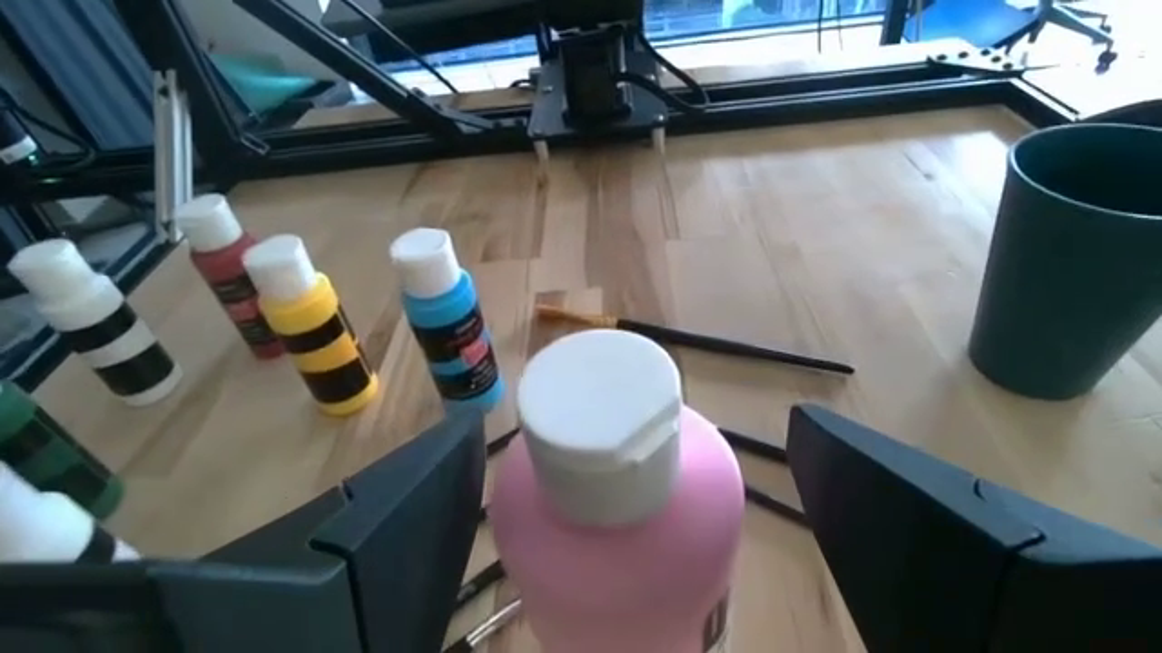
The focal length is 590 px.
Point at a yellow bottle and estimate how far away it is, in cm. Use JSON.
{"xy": [300, 307], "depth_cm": 27.6}
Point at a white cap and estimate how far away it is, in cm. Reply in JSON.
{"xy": [600, 392], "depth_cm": 9.4}
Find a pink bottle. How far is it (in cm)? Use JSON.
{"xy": [614, 514], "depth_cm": 9.7}
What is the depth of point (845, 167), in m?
0.47
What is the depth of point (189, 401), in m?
0.34
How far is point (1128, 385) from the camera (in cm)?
27.9
